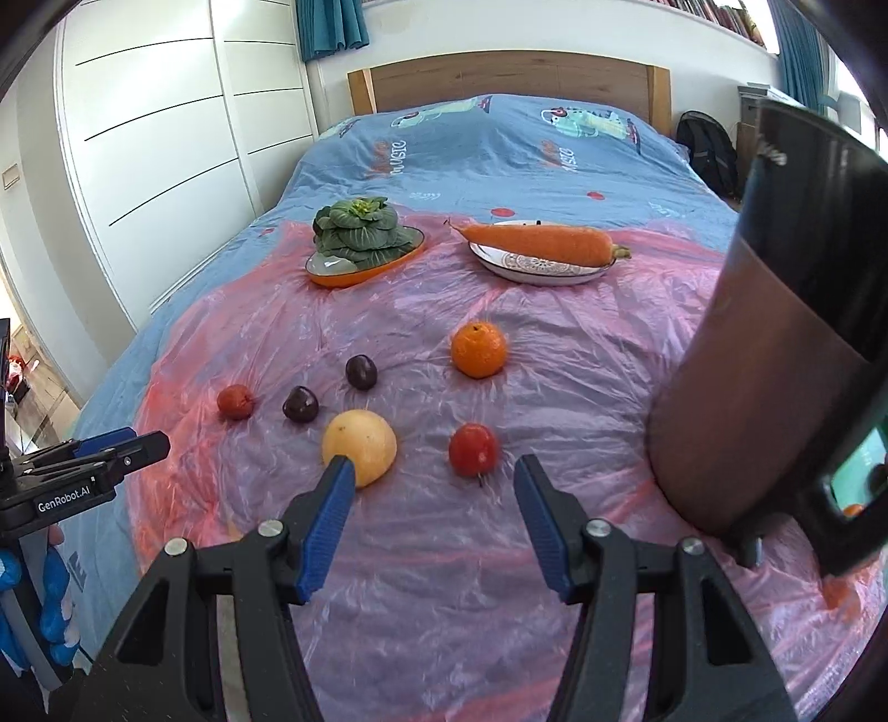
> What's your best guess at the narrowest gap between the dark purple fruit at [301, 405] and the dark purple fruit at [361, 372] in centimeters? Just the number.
3.0
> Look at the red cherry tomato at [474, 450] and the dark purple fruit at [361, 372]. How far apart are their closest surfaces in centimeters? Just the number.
9.2
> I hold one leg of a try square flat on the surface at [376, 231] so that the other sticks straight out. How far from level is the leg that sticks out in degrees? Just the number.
34
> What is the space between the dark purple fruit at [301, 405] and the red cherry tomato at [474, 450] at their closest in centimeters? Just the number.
11.4
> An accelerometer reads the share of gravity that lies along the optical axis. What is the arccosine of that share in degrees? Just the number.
47
